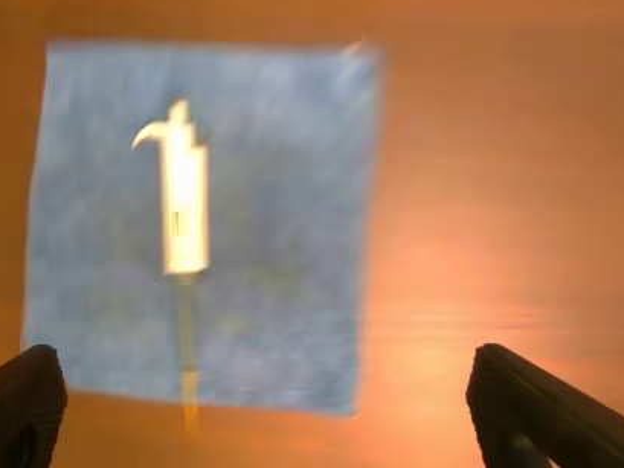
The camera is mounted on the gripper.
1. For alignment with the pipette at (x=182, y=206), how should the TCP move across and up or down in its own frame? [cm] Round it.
8 cm left and 12 cm down
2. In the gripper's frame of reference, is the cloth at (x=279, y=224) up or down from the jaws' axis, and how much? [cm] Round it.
14 cm down
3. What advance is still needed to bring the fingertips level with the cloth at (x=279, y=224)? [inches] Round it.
12 in
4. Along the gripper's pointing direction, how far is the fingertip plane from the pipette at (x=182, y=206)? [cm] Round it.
30 cm
